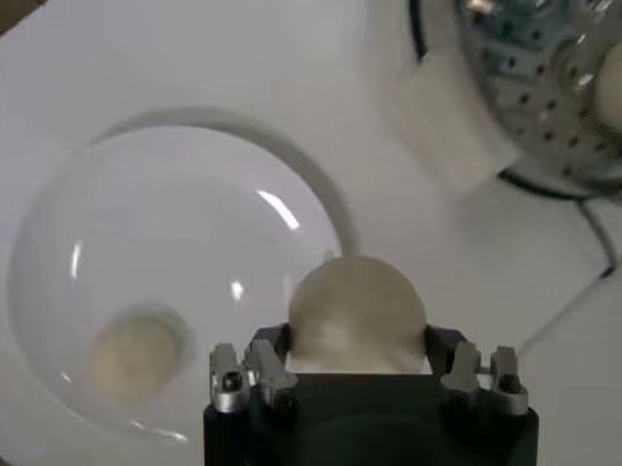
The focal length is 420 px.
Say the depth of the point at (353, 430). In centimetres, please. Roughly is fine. approximately 13 centimetres
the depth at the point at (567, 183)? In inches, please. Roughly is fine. approximately 10 inches
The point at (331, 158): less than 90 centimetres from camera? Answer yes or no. yes
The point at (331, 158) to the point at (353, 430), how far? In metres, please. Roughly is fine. approximately 0.34 metres
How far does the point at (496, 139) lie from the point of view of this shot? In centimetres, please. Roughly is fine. approximately 25 centimetres
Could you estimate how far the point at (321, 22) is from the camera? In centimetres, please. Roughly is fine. approximately 42 centimetres
